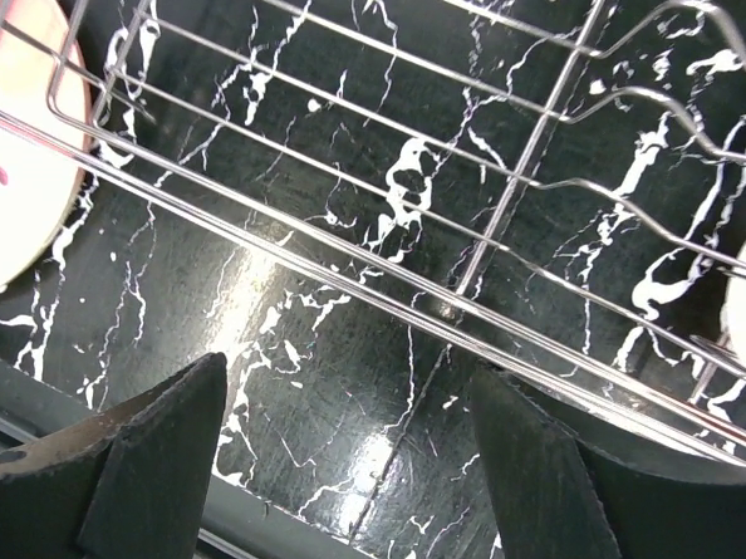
In the photo, the rack located at (583, 50) appears, relative to the plate located at (10, 189), more to the right.
Vertical direction of the plate located at (10, 189) from the rack located at (583, 50) in the frame: down
